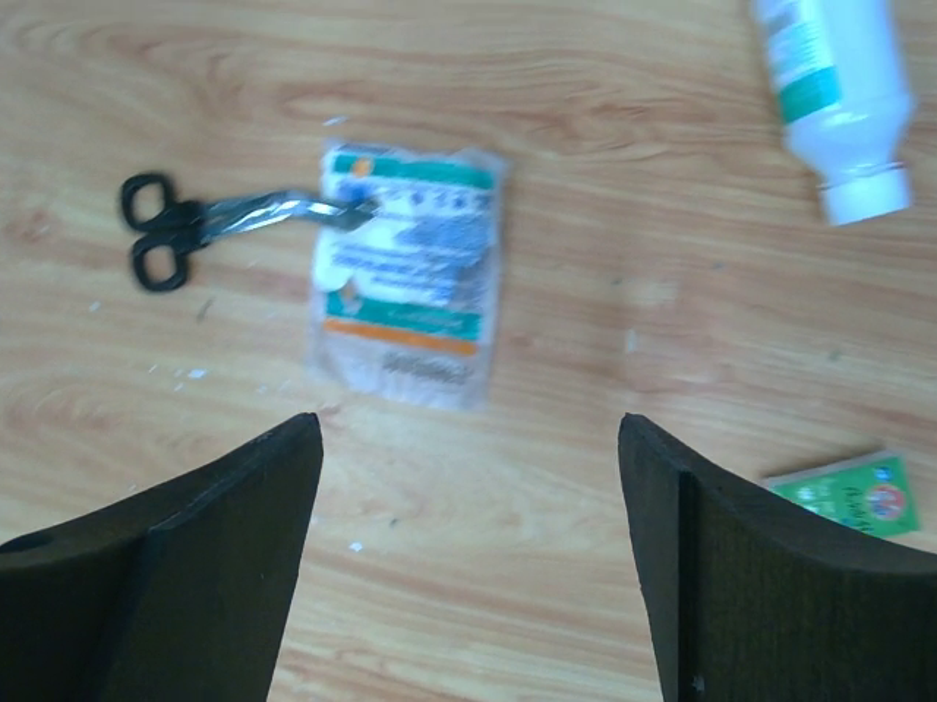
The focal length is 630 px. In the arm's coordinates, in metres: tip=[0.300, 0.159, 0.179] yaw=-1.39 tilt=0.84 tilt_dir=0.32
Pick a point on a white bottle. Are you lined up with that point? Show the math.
White bottle: at (846, 101)
Going straight down, the gripper lands at: (534, 374)
Offset right in the picture ≈ 0.123 m
Offset up in the picture ≈ 0.109 m
Picture right, in the arm's axes = (cos(yaw), sin(yaw)) = (cos(-1.39), sin(-1.39)) = (0.180, -0.984)
Picture up, in the arm's axes = (-sin(yaw), cos(yaw)) = (0.984, 0.180)
Move = offset right × picture right + offset up × picture up = 0.123 × (0.180, -0.984) + 0.109 × (0.984, 0.180) = (0.129, -0.101) m
Goal = tip + move = (0.300, 0.159) + (0.129, -0.101) = (0.429, 0.058) m
Distance to move = √(0.129² + (-0.101)²) = 0.164 m
Lined up (within 0.02 m)? 0.164 ≥ 0.02, so no
